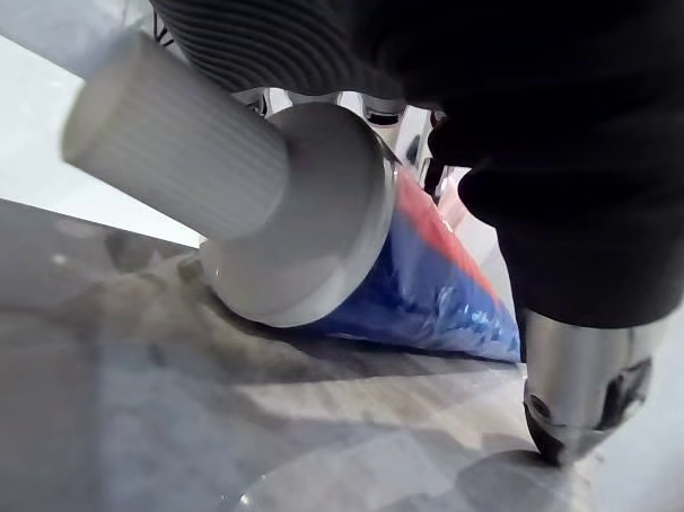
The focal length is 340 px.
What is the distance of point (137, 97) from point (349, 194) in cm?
4.5

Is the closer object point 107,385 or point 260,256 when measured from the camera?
point 107,385

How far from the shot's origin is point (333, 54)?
75 millimetres

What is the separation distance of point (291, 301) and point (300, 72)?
2.18 inches

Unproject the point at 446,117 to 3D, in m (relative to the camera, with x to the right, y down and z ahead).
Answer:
(0.020, -0.027, 0.067)

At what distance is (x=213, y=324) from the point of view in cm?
8.3

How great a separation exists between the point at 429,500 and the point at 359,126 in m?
0.09

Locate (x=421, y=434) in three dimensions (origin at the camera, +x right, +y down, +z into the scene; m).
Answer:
(0.021, 0.047, 0.088)

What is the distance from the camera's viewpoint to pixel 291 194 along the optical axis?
0.08 m

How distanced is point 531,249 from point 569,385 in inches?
1.87

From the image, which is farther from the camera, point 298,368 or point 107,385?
point 298,368

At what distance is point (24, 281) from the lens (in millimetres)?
78

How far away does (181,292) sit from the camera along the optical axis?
0.294 feet

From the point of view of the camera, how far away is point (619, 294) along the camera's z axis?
0.07 meters

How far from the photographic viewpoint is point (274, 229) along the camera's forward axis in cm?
8.1

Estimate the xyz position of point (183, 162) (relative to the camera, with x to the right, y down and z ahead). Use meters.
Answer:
(-0.033, -0.019, 0.072)

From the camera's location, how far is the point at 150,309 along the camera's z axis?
0.08 m

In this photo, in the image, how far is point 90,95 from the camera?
0.07 m

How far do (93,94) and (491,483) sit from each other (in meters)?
0.12

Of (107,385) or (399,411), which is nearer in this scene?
(107,385)

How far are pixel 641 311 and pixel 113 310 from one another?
0.12 m
